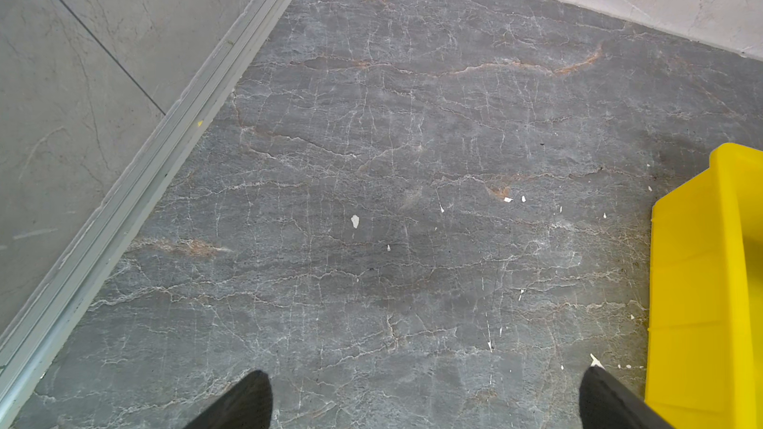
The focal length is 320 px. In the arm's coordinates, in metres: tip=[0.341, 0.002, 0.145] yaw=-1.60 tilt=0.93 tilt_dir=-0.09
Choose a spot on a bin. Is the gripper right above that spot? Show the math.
Bin: pixel (759, 309)
Spot straight below the gripper: (406, 390)
Offset right in the image ≈ 0.282 m
Offset up in the image ≈ 0.051 m
Image right, in the arm's axes = (cos(yaw), sin(yaw)) = (cos(-1.60), sin(-1.60)) = (-0.029, -1.000)
Image up, in the arm's axes = (-sin(yaw), cos(yaw)) = (1.000, -0.029)
Move = offset right * image right + offset up * image up = 0.282 * (-0.029, -1.000) + 0.051 * (1.000, -0.029) = (0.043, -0.283) m
Target = tip + move = (0.341, 0.002) + (0.043, -0.283) = (0.384, -0.281) m
Length of the move = sqrt(0.043^2 + (-0.283)^2) = 0.286 m
Lined up (within 0.02 m)? 0.286 >= 0.02, so no
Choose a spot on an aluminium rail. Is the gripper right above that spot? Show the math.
Aluminium rail: pixel (121, 216)
Spot straight below the gripper: (406, 390)
Offset right in the image ≈ -0.234 m
Offset up in the image ≈ 0.118 m
Image right, in the arm's axes = (cos(yaw), sin(yaw)) = (cos(-1.60), sin(-1.60)) = (-0.029, -1.000)
Image up, in the arm's axes = (-sin(yaw), cos(yaw)) = (1.000, -0.029)
Move = offset right * image right + offset up * image up = -0.234 * (-0.029, -1.000) + 0.118 * (1.000, -0.029) = (0.125, 0.231) m
Target = tip + move = (0.341, 0.002) + (0.125, 0.231) = (0.466, 0.233) m
Length of the move = sqrt(0.125^2 + 0.231^2) = 0.263 m
Lined up (within 0.02 m)? 0.263 >= 0.02, so no
